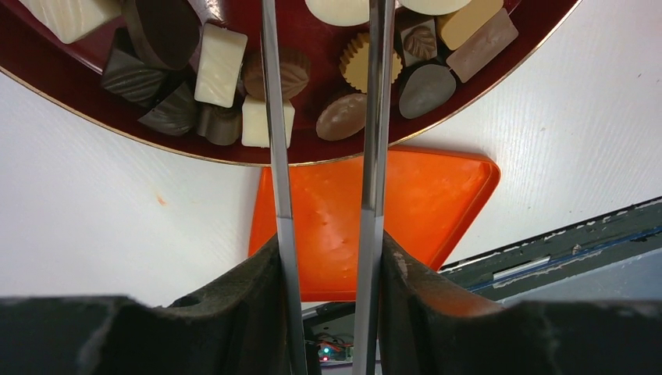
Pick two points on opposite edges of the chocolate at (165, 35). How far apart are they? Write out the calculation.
True size ~ 2.8 cm
Endpoints: (129, 35), (198, 35)
Apparent size = 198 - 129 = 69 px
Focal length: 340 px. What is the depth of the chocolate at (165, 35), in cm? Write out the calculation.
Distance = focal length * true size / apparent size = 340 * 2.8 / 69 = 13.8 cm
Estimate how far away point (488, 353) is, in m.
0.041
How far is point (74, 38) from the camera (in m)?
0.140
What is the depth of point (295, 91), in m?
0.176
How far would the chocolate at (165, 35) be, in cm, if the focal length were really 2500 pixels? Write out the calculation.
Distance = focal length * true size / apparent size = 2500 * 2.8 / 69 = 101.4 cm
